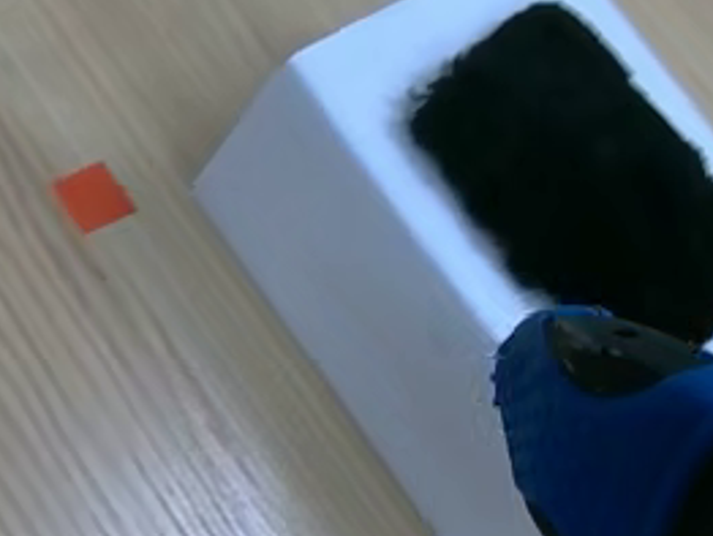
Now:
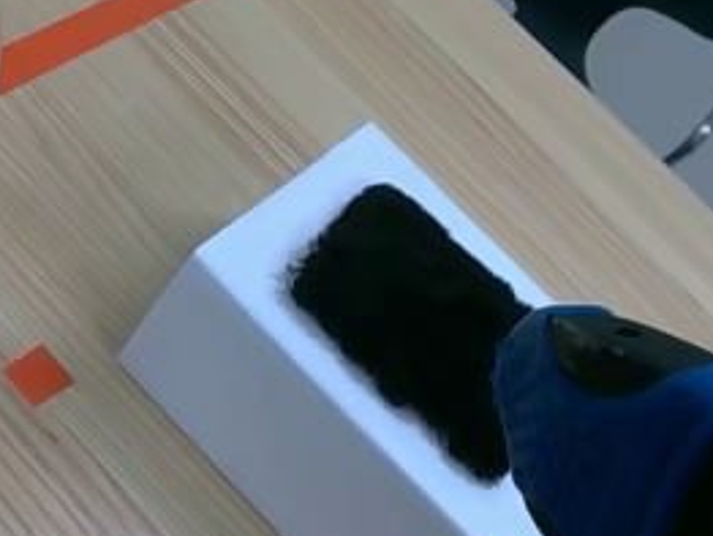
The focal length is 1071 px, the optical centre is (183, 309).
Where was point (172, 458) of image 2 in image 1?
[241, 317]
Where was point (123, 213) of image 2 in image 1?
[226, 18]
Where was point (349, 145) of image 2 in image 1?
out of view
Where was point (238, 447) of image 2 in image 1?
[320, 314]
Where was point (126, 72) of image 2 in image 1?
out of view
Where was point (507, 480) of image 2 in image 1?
hidden
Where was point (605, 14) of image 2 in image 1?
out of view
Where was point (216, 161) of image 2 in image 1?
out of view
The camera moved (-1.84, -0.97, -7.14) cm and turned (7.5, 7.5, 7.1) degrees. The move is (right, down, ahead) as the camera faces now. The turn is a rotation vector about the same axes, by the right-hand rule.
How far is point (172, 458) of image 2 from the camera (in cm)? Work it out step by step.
In image 1: (241, 317)
Lens distortion: small
Corrected for the turn = (241, 317) rotated by (-7.5, -7.5, -7.1) degrees = (110, 460)
Shift in x = 110 - 172 = -62 px
Pixels from centre = 110 - 183 = -73 px
Depth = (focal length * move right - pixels from centre * move ahead) / shift = (1071 * (-1.84) - (-73) * (-7.14)) / (-62) = (-1970.64 - 521.22) / (-62) = -2491.86 / (-62) = 40.2 cm
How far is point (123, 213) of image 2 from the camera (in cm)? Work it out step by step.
In image 1: (226, 18)
Lens distortion: small
Corrected for the turn = (226, 18) rotated by (-7.5, -7.5, -7.1) degrees = (59, 169)
Shift in x = 59 - 123 = -64 px
Pixels from centre = 59 - 183 = -124 px
Depth = (focal length * move right - pixels from centre * move ahead) / shift = (1071 * (-1.84) - (-124) * (-7.14)) / (-64) = (-1970.64 - 885.36) / (-64) = -2856 / (-64) = 44.6 cm
